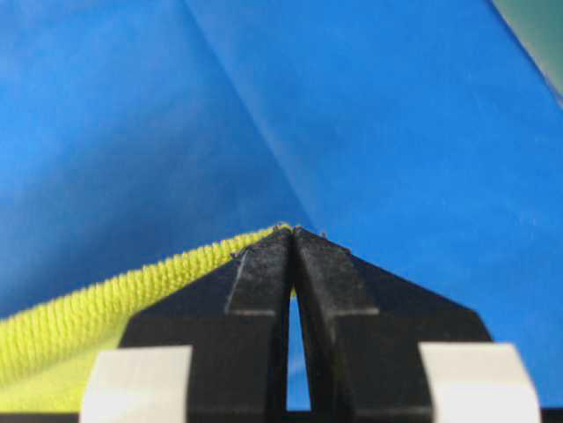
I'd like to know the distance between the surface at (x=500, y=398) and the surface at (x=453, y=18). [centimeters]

33.2cm

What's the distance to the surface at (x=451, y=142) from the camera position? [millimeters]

337mm

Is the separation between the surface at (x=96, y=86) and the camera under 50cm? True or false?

True

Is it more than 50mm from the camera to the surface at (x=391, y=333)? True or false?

True

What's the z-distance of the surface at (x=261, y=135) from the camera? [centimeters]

34.0cm

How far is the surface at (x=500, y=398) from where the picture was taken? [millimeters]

75mm

